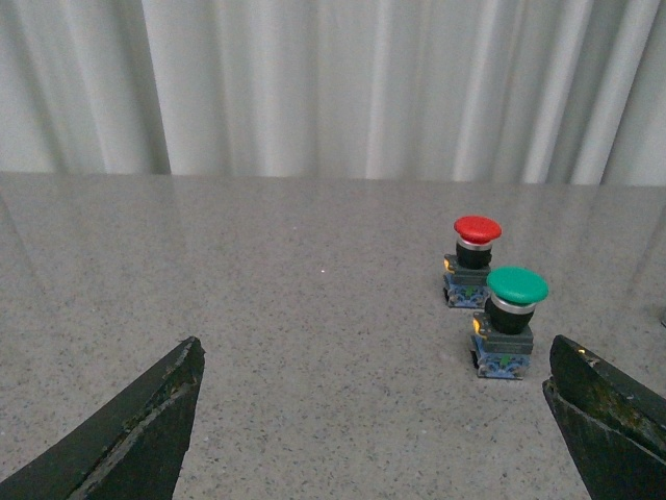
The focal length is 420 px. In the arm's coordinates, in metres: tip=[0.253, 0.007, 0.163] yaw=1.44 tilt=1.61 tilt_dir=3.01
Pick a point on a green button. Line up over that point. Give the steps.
Green button: pixel (516, 285)
Going straight down, the gripper lands: below the image
Gap right in the image ≈ 0.111 m
Gap up in the image ≈ 0.146 m
Image right, in the arm's axes = (cos(yaw), sin(yaw)) = (cos(1.44), sin(1.44)) = (0.130, 0.991)
Image up, in the arm's axes = (-sin(yaw), cos(yaw)) = (-0.991, 0.130)
Move = gap right × image right + gap up × image up = 0.111 × (0.130, 0.991) + 0.146 × (-0.991, 0.130) = (-0.130, 0.129) m
Goal = tip + move = (0.253, 0.007) + (-0.130, 0.129) = (0.123, 0.136) m
Distance to move = √((-0.130)² + 0.129²) = 0.183 m
Lined up before the move (within 0.02 m)? 0.183 ≥ 0.02, so no
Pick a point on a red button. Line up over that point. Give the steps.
Red button: pixel (477, 229)
Going straight down, the gripper lands: below the image
Gap right in the image ≈ 0.109 m
Gap up in the image ≈ 0.227 m
Image right, in the arm's axes = (cos(yaw), sin(yaw)) = (cos(1.44), sin(1.44)) = (0.130, 0.991)
Image up, in the arm's axes = (-sin(yaw), cos(yaw)) = (-0.991, 0.130)
Move = gap right × image right + gap up × image up = 0.109 × (0.130, 0.991) + 0.227 × (-0.991, 0.130) = (-0.211, 0.138) m
Goal = tip + move = (0.253, 0.007) + (-0.211, 0.138) = (0.042, 0.145) m
Distance to move = √((-0.211)² + 0.138²) = 0.252 m
Lined up before the move (within 0.02 m)? 0.252 ≥ 0.02, so no
